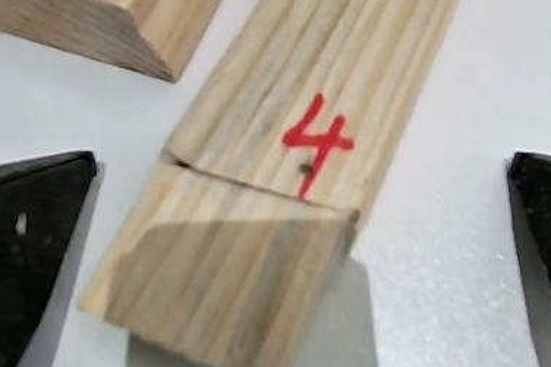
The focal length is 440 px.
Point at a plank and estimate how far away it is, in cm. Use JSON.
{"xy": [263, 187], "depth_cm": 8.4}
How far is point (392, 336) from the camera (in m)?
0.087
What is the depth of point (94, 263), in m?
0.092
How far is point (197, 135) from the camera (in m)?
0.091
